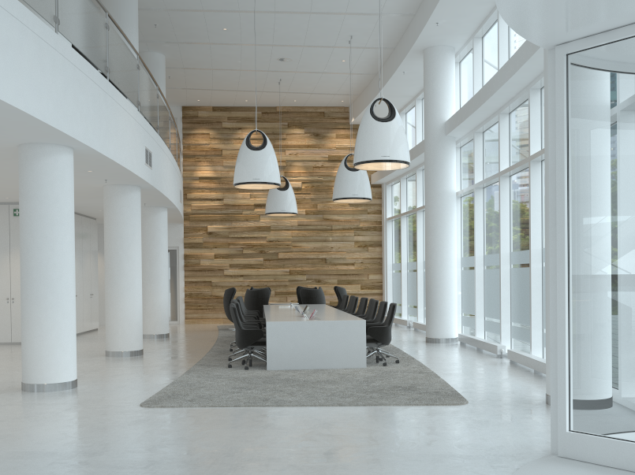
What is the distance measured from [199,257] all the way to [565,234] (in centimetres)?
1725

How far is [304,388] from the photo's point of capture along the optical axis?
8.56 metres

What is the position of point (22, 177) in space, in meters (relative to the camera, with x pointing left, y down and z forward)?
(3.68, -0.74, 8.86)

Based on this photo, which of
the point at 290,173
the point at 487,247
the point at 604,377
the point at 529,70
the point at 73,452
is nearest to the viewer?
the point at 604,377

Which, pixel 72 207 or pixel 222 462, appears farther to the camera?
pixel 72 207

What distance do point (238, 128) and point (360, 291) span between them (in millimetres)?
6324

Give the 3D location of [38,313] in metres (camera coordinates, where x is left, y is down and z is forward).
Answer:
(3.47, 0.94, 8.69)

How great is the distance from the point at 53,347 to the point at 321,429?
4152 mm

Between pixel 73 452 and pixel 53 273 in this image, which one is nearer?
pixel 73 452

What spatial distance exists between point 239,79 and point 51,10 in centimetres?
1103

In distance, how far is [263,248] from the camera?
2168 cm

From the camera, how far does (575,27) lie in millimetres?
5006

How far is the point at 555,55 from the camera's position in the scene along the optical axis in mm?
5371

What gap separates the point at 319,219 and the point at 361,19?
26.8 ft

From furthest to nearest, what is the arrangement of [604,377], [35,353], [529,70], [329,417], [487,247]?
[487,247], [529,70], [35,353], [329,417], [604,377]

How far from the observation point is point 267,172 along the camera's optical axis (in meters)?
12.7

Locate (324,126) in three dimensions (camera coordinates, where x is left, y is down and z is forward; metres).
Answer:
(-0.22, -3.43, 21.98)

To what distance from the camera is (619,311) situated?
493 centimetres

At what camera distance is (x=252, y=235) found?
21.7 meters

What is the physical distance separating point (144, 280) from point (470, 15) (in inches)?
360

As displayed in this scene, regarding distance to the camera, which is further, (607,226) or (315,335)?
(315,335)

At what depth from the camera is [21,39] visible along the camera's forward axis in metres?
7.21

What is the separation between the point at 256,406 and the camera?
24.4ft
